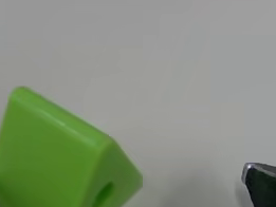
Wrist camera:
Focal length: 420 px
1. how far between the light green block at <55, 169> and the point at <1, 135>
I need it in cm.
approximately 1.8cm
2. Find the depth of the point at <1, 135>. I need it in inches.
approximately 4.0in
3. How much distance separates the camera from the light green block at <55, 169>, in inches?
approximately 3.8in
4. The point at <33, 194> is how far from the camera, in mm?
approximately 99mm
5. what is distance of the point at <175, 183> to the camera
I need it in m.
approximately 0.127m
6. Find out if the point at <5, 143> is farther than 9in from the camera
nope
